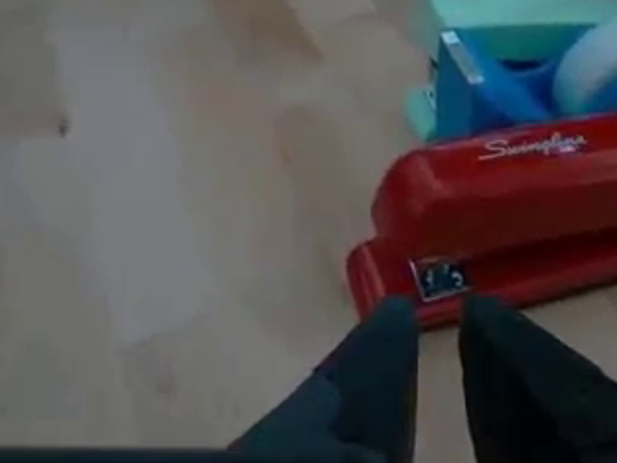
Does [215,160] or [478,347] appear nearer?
[478,347]

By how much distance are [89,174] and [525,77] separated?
20.0 cm

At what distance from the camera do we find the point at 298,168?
29.1 cm

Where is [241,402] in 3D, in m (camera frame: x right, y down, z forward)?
(-0.023, 0.060, 0.230)

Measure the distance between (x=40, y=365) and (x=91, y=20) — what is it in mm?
219

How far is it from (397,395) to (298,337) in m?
0.17

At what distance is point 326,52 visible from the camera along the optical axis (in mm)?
338

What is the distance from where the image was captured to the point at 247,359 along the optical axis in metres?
0.24

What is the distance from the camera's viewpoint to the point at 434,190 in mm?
193

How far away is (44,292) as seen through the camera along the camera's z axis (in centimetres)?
27.1

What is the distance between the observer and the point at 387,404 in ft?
0.22

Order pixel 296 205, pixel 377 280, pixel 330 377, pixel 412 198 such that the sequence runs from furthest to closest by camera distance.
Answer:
pixel 296 205 → pixel 377 280 → pixel 412 198 → pixel 330 377

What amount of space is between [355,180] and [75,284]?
12.4 cm

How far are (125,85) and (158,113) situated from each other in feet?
0.10

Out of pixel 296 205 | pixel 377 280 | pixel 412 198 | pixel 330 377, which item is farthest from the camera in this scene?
pixel 296 205

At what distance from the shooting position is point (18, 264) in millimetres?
281

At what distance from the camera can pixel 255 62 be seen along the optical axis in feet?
1.12

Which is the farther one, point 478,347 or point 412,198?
point 412,198

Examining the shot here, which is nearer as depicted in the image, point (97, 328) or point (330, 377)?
point (330, 377)

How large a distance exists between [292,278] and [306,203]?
0.124ft

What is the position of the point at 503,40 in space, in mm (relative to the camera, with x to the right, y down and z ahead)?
(79, -77, 249)

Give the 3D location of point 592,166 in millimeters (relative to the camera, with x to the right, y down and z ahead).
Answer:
(91, -21, 196)

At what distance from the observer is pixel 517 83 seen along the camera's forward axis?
240 millimetres
